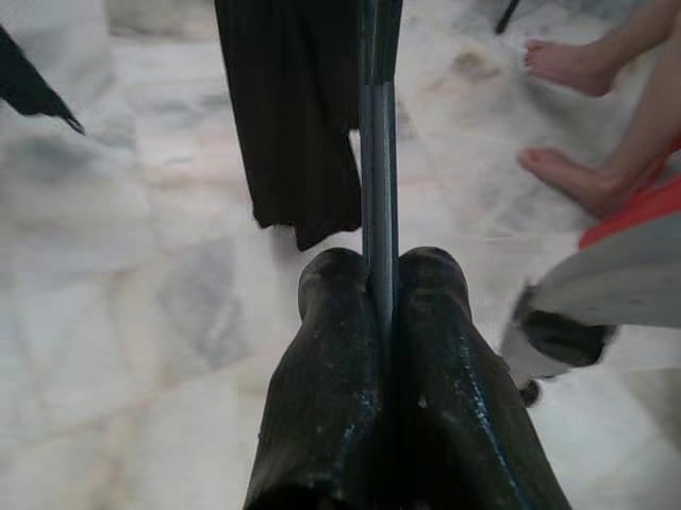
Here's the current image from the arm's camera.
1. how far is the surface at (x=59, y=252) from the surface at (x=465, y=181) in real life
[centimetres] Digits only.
81.9
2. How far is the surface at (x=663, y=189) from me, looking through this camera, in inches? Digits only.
30.7
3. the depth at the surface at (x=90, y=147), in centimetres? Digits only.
87.5
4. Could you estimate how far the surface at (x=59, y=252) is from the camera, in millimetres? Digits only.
807
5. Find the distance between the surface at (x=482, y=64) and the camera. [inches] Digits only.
40.4
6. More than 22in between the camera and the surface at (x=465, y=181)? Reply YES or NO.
YES.
